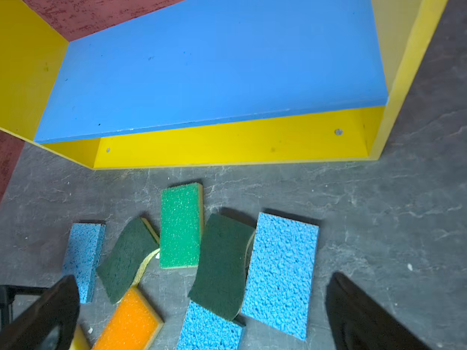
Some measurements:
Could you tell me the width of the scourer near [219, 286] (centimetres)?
6.4
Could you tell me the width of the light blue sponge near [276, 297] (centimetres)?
7.4
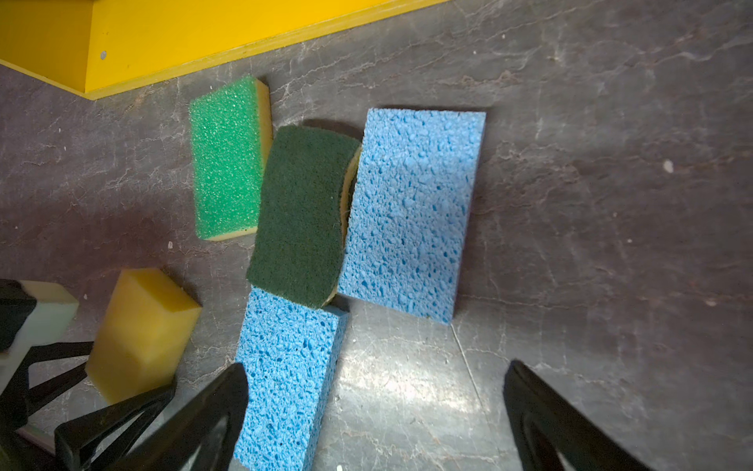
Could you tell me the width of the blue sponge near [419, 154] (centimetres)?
7.3
